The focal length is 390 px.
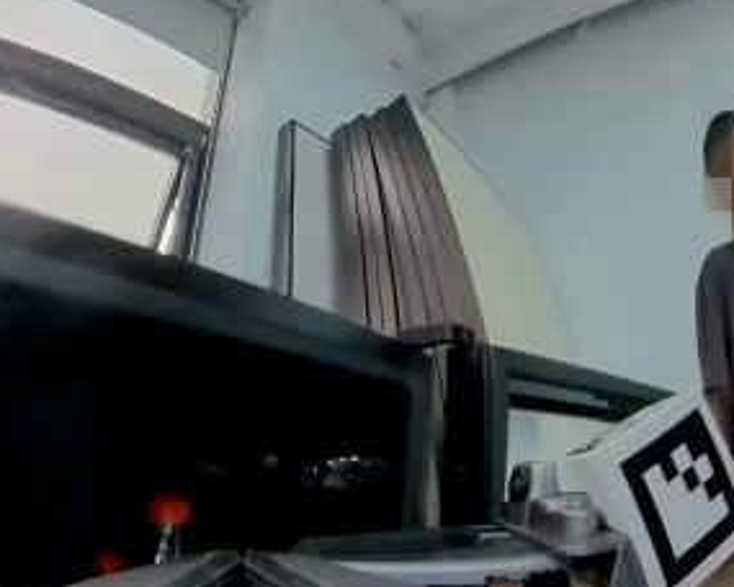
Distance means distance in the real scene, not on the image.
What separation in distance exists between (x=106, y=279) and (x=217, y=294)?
0.184ft

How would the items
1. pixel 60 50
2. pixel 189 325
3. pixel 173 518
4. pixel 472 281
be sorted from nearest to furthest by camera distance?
pixel 189 325, pixel 173 518, pixel 472 281, pixel 60 50

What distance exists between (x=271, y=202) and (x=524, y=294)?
66.5 centimetres

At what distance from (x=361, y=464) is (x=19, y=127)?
4.099 feet

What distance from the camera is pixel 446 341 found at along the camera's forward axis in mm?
303

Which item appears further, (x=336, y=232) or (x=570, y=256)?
(x=570, y=256)

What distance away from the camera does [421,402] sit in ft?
1.005

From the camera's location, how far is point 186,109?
1.191 m

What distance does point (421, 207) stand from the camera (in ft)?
2.724

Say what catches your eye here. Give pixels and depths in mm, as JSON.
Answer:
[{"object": "bottle", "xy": [168, 521], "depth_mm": 207}]

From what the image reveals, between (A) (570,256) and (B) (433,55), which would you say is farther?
(B) (433,55)

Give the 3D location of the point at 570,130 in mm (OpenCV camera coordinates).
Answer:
(859, -681, 1626)

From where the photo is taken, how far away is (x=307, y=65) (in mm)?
1294

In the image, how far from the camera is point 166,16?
1120 millimetres

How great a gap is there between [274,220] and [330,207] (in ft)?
0.508

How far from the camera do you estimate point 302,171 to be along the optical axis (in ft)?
3.285

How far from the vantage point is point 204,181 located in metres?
1.119

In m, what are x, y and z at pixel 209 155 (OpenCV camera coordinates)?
(-0.468, -0.454, 1.157)
